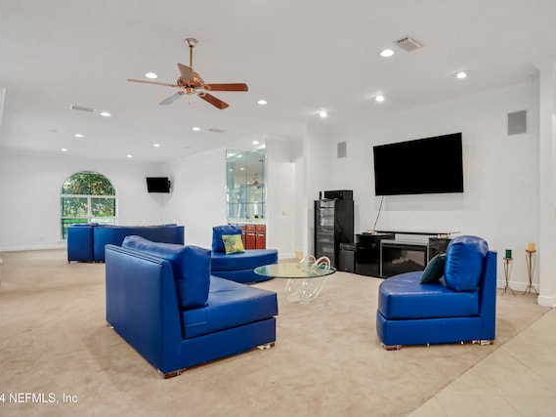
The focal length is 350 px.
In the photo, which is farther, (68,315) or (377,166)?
(377,166)

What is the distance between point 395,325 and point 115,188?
1186 cm

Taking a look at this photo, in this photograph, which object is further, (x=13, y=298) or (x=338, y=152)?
(x=338, y=152)

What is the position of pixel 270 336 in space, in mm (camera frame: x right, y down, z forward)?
(-64, 1066, 2948)

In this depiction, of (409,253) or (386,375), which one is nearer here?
(386,375)

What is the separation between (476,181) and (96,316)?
5.56 metres

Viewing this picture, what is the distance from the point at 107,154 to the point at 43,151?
1.80m

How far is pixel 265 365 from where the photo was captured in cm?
263

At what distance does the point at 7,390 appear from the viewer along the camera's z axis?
90.5 inches

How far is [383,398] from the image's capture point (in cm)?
217

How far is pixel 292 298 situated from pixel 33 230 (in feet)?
33.1

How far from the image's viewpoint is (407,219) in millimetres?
6338

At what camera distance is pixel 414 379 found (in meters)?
2.42

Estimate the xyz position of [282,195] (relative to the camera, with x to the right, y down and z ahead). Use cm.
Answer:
(13, -32, 880)

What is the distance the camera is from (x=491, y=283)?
3021mm

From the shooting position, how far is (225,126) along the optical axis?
7625 millimetres

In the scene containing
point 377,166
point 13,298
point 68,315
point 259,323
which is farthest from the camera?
point 377,166

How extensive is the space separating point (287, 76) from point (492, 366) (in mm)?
3943

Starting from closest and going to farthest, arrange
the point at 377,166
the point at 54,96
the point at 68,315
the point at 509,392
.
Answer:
the point at 509,392
the point at 68,315
the point at 54,96
the point at 377,166

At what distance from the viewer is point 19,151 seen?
10789 mm

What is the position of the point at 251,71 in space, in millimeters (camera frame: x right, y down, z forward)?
(-340, -1773, 4595)

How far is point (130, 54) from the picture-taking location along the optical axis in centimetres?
407

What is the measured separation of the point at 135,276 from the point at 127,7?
2.35 meters
